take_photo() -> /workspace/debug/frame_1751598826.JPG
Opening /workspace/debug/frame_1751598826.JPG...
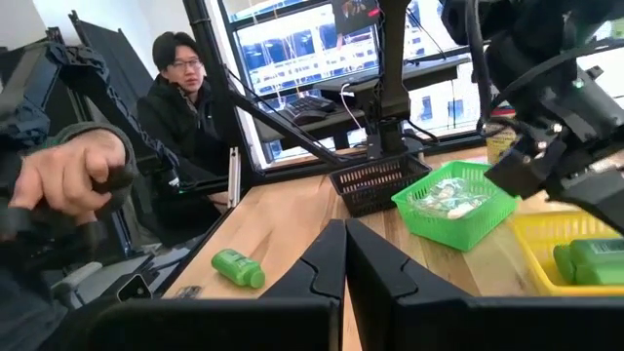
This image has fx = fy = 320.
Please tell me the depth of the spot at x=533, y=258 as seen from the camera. 0.277 m
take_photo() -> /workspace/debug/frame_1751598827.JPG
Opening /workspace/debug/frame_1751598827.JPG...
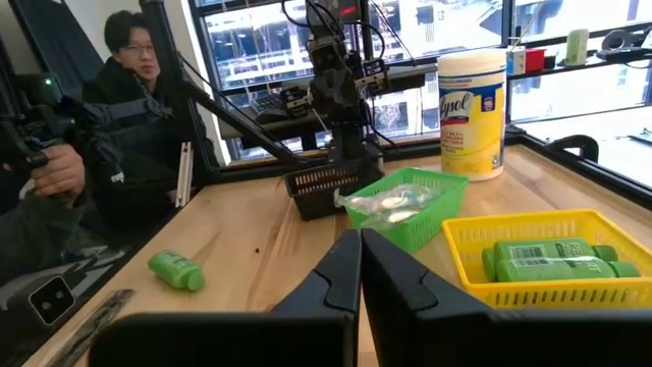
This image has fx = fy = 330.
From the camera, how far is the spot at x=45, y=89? 0.667 m
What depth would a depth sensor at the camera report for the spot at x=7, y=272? 0.761 m
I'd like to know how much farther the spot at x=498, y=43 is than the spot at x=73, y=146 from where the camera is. 2.684 m
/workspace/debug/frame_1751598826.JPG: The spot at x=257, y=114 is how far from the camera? 0.763 m
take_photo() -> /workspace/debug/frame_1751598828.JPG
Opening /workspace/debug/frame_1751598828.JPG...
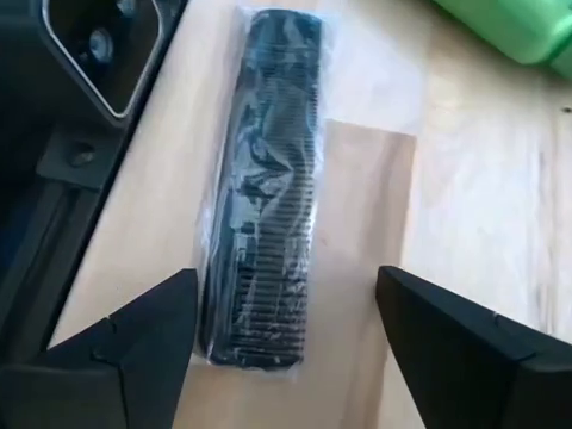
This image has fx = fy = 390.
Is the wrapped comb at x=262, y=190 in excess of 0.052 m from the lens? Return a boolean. True
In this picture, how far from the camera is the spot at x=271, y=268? 0.114 m
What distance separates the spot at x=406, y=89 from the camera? 0.147 m
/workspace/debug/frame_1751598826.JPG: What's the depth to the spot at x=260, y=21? 3.493 m
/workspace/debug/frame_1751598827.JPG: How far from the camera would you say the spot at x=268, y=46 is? 3.459 m
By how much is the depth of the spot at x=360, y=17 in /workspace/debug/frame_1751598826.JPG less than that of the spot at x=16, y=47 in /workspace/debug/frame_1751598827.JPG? 0.927 m
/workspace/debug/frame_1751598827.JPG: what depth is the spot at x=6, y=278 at 0.756 m
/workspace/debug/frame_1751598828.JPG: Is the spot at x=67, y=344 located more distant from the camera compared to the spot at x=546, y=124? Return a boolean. False
